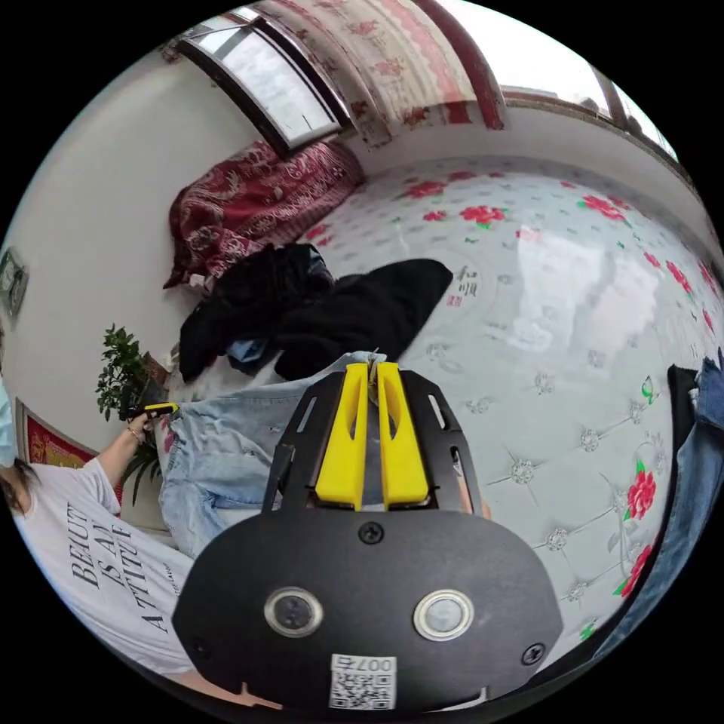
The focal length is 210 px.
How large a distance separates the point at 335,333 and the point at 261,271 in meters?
0.342

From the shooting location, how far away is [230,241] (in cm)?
89.4

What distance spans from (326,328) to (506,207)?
816mm

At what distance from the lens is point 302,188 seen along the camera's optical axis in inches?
40.72

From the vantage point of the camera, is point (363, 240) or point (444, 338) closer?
point (444, 338)

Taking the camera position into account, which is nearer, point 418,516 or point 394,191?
point 418,516

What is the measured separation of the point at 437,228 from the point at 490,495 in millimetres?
799

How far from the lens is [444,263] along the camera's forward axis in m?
0.541

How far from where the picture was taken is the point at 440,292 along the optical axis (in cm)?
47.5

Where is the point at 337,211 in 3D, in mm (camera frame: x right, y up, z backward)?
(-164, 996, -1117)

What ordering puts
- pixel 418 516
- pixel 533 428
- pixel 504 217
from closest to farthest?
1. pixel 418 516
2. pixel 533 428
3. pixel 504 217

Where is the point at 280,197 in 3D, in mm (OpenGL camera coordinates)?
(-499, 1040, -981)

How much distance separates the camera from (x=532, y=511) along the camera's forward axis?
226 millimetres

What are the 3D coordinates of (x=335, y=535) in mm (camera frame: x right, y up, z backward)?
(-7, -42, -45)

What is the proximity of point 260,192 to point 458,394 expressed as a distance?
1.438 m

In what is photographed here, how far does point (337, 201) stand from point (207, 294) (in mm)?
1021

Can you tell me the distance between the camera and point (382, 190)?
40.03 inches

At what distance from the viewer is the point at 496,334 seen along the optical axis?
0.389m

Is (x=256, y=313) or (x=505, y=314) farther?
(x=256, y=313)

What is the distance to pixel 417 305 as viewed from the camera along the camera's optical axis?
0.447 m

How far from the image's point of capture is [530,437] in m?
0.281

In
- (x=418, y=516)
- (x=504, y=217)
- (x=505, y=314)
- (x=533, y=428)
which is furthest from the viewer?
(x=504, y=217)

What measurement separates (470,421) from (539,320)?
26.9 cm
